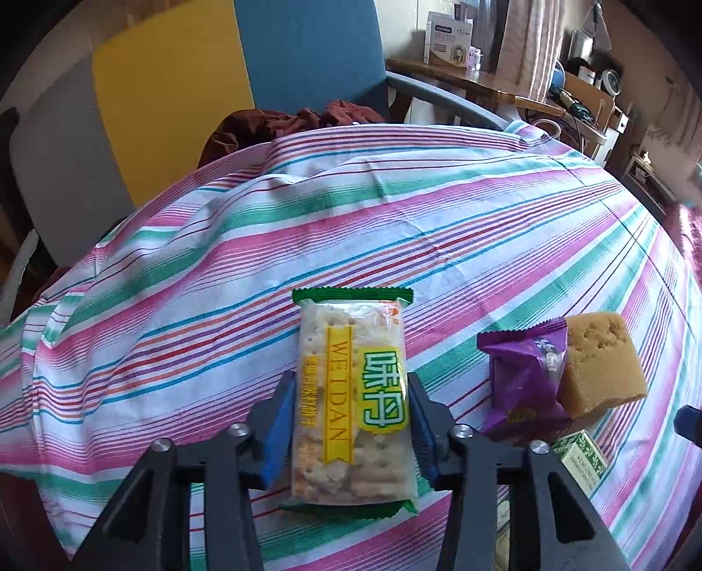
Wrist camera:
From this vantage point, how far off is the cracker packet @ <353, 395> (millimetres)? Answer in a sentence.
The z-distance from the camera to the cracker packet @ <353, 395> is 99 mm.
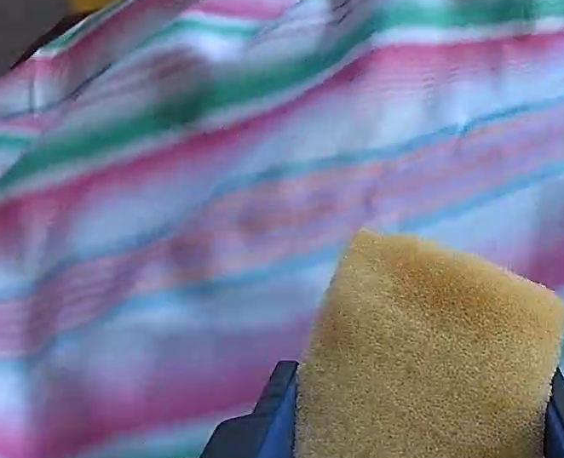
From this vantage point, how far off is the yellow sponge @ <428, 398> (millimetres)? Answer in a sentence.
The z-distance from the camera to the yellow sponge @ <428, 398> is 97 mm.
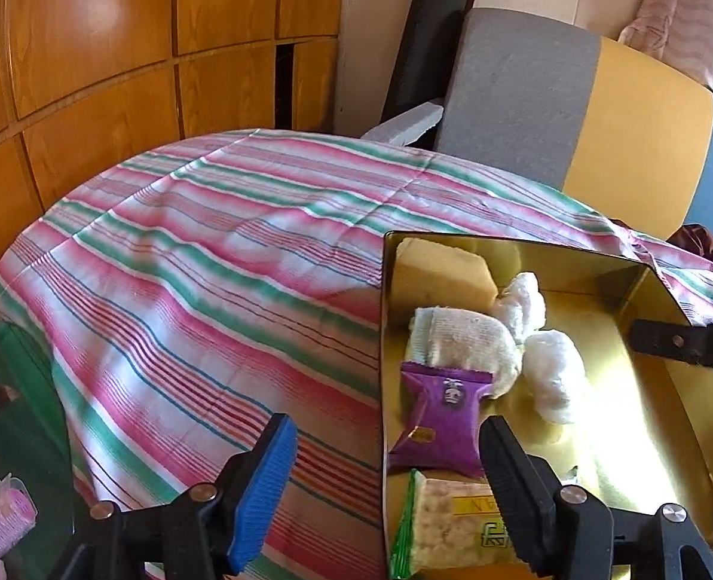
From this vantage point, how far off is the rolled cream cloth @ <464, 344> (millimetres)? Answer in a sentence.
The z-distance from the camera to the rolled cream cloth @ <464, 344> is 219 mm.
